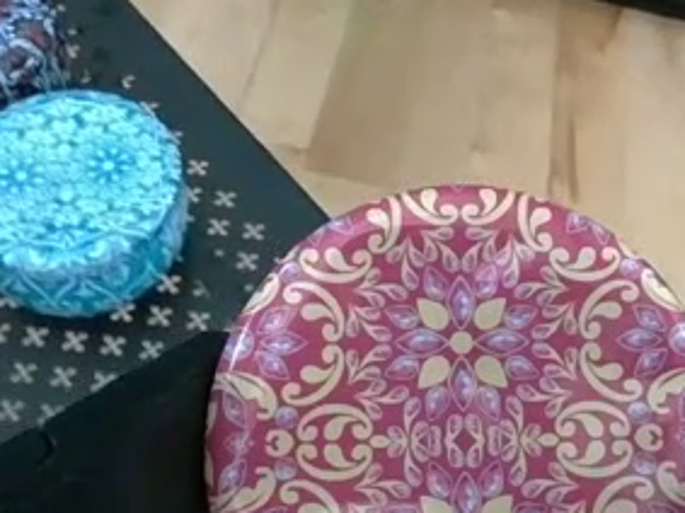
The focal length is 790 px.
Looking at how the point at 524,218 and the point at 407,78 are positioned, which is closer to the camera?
the point at 524,218

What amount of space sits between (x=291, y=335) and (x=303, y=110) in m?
0.389

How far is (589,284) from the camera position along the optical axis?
91 millimetres

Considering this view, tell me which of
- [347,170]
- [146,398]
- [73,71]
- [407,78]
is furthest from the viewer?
[407,78]

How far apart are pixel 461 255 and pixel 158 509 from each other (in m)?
0.043

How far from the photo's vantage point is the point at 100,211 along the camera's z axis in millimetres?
213

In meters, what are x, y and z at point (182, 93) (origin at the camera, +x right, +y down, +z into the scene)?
(-0.057, -0.059, 0.285)

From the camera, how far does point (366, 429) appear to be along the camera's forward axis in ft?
0.294

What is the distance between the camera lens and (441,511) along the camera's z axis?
87mm

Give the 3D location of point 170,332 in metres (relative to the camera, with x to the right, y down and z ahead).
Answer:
(-0.051, 0.023, 0.238)

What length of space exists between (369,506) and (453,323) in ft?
0.074

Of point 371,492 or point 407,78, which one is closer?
point 371,492

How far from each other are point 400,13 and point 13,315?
36.2cm

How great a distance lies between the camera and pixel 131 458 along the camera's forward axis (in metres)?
0.075

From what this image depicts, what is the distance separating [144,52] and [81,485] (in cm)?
25.3

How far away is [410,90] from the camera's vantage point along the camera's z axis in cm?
48.3

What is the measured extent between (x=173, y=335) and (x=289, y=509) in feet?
0.514

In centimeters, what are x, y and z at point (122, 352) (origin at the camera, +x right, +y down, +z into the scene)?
(-6.4, 2.8, 23.4)

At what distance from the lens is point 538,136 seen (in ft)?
1.553

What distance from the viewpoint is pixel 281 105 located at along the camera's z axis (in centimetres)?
46.7

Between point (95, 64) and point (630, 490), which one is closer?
point (630, 490)

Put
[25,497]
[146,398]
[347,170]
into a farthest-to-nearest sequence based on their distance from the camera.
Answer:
1. [347,170]
2. [146,398]
3. [25,497]

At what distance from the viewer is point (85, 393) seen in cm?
22.7
